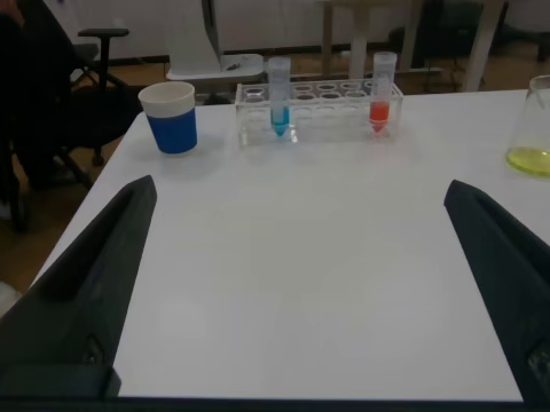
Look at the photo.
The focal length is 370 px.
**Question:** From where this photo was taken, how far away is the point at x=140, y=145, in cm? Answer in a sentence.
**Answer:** The point at x=140, y=145 has a depth from the camera of 57.8 cm.

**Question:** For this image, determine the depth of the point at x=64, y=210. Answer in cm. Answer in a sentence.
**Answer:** The estimated depth of the point at x=64, y=210 from the camera is 166.0 cm.

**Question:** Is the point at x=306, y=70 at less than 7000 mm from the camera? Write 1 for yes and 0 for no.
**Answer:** 1

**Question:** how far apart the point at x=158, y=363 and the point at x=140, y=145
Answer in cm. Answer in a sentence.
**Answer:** The direct distance between the point at x=158, y=363 and the point at x=140, y=145 works out to 37.7 cm.

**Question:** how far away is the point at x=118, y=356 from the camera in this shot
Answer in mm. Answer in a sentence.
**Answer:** Looking through the camera, the point at x=118, y=356 is about 302 mm away.

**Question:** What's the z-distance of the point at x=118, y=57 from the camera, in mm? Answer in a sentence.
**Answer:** In this image, the depth of the point at x=118, y=57 is roughly 3320 mm.

